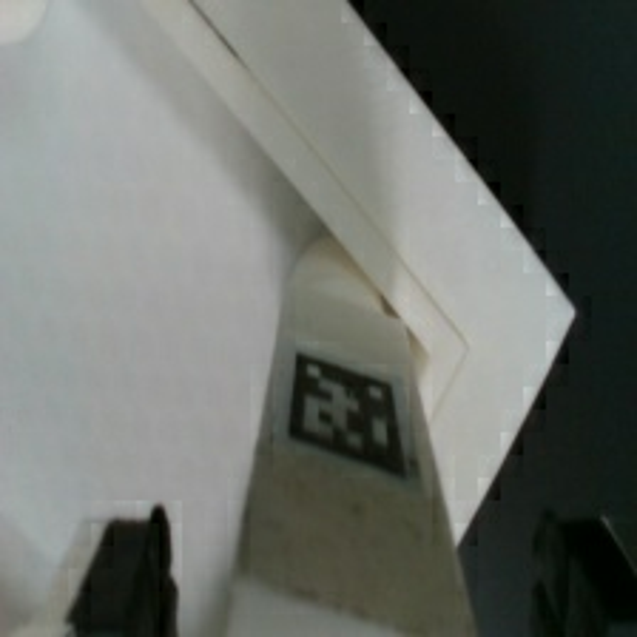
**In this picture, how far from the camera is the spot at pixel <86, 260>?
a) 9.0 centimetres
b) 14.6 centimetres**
b

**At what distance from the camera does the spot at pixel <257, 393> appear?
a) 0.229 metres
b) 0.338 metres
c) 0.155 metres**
c

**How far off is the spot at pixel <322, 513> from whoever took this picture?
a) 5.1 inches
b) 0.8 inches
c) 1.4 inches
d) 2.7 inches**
d

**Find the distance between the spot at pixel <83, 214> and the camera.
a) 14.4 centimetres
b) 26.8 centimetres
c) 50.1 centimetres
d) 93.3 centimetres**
a

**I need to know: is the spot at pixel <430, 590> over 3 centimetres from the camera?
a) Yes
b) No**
a

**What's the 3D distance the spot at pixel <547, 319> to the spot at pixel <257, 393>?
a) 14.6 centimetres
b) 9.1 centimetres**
b

